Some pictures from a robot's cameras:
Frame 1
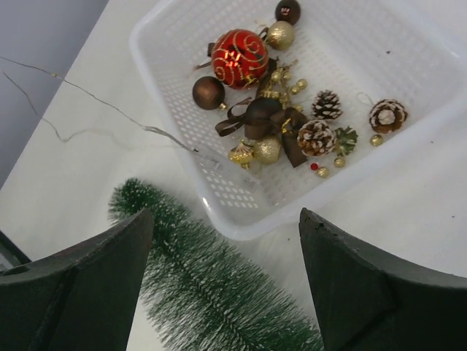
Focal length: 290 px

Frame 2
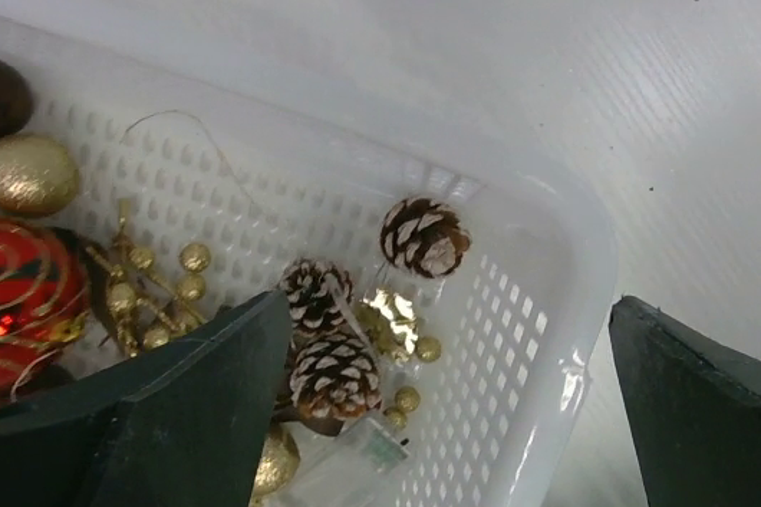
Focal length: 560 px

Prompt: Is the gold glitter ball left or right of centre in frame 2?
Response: left

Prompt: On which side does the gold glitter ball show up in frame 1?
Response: right

